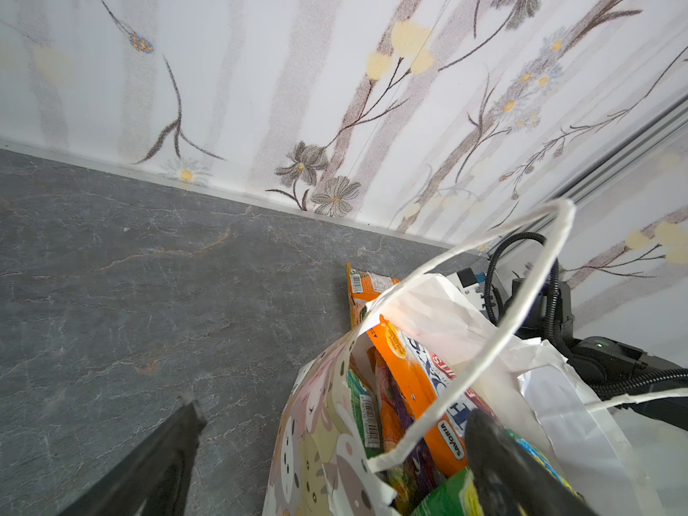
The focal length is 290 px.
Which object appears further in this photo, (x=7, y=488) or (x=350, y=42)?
(x=350, y=42)

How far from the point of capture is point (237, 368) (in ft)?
1.16

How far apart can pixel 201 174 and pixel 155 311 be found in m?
0.25

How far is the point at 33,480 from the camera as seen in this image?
0.749 feet

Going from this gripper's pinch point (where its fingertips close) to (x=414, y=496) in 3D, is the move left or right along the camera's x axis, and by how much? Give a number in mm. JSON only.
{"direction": "right", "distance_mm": 50}

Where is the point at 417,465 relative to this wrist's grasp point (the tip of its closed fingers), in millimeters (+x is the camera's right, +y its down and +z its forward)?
(53, 79, 100)

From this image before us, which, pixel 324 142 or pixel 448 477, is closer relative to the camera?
pixel 448 477

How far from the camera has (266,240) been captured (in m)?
0.49

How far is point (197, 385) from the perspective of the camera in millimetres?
323

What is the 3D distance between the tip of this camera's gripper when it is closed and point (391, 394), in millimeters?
158

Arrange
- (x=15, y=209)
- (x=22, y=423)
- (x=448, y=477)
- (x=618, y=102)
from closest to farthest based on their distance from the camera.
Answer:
(x=448, y=477) → (x=22, y=423) → (x=15, y=209) → (x=618, y=102)

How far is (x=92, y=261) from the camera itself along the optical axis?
336 millimetres

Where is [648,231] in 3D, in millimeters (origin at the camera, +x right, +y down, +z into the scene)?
(672, -56, 663)

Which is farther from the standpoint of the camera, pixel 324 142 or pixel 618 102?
pixel 618 102

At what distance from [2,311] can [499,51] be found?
0.72 meters

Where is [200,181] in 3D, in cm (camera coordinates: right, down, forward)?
(-25.6, -12.8, 50.2)

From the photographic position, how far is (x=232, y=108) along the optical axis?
16.93 inches

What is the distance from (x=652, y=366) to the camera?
0.33 metres

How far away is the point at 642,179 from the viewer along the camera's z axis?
679mm

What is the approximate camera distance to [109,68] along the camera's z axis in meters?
0.35

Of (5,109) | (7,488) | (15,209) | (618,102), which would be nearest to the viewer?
(7,488)

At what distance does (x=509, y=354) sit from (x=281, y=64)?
1.420ft

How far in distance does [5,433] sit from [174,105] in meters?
0.39

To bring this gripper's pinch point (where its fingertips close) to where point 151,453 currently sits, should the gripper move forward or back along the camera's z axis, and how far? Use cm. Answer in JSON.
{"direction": "back", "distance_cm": 2.5}

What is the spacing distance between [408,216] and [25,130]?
2.283 ft

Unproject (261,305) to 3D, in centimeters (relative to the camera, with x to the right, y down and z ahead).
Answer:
(-12.2, 6.5, 41.9)
